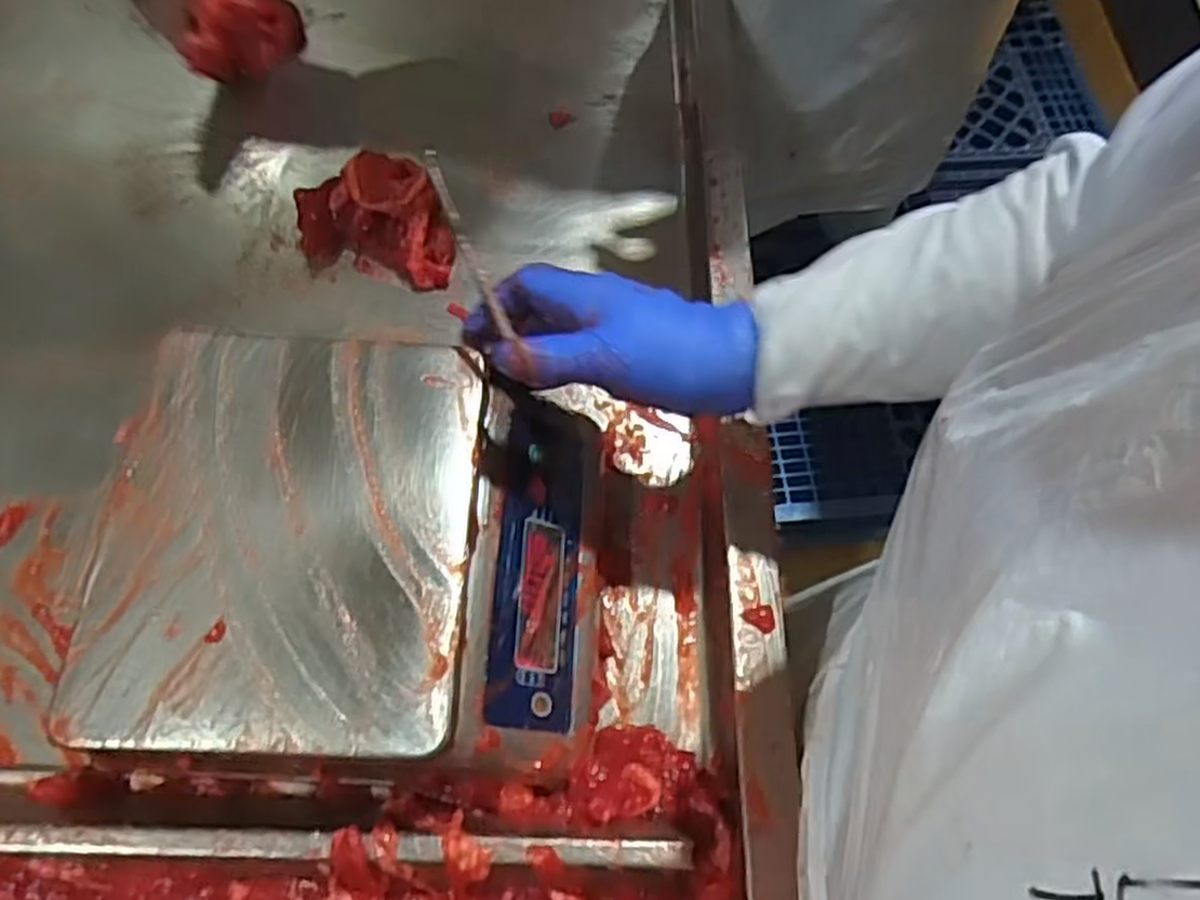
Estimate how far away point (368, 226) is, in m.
0.610
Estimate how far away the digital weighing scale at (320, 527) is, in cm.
46.6
